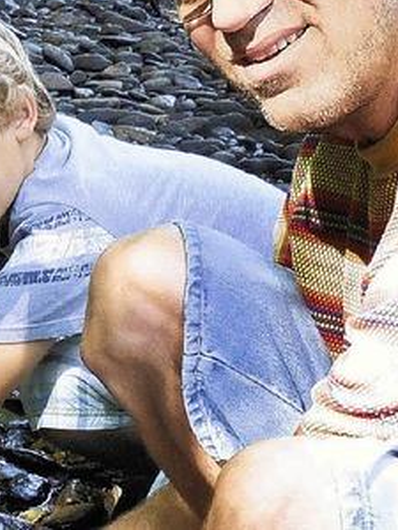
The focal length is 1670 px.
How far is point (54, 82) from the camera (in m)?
5.930
